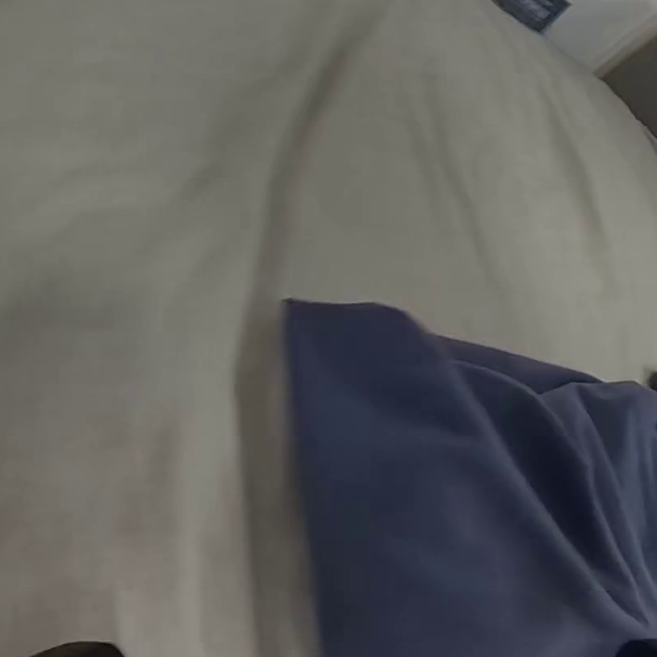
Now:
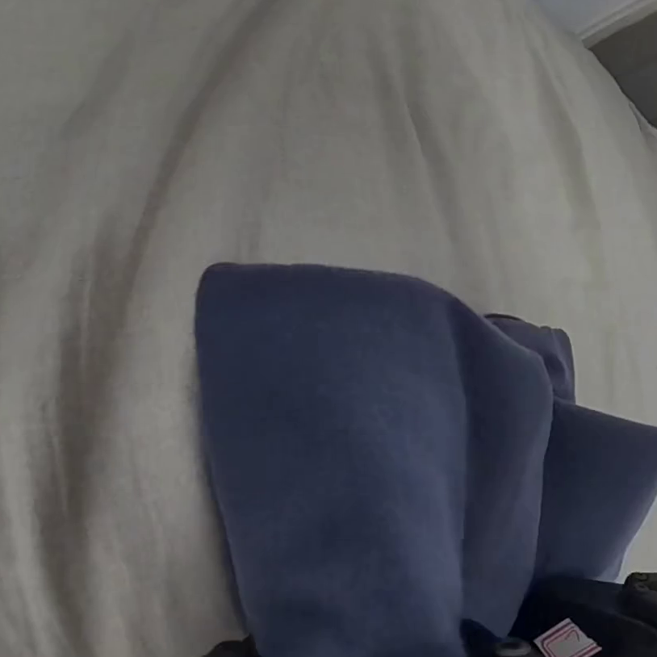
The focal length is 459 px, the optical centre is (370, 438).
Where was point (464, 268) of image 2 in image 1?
[490, 283]
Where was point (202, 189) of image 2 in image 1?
[303, 230]
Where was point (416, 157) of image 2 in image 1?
[448, 201]
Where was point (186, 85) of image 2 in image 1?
[281, 156]
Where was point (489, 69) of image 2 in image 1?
[503, 117]
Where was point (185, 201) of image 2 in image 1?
[294, 238]
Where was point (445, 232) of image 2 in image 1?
[474, 257]
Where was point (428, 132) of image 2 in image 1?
[455, 180]
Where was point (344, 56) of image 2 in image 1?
[386, 124]
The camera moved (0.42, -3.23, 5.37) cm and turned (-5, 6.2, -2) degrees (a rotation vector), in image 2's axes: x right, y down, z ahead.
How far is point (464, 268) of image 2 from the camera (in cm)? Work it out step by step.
Same point in image 1: (490, 283)
Lens distortion: too large to triangulate
Depth: about 18.8 cm
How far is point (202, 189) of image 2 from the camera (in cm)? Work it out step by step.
Same point in image 1: (303, 230)
Lens distortion: too large to triangulate
Depth: about 11.1 cm
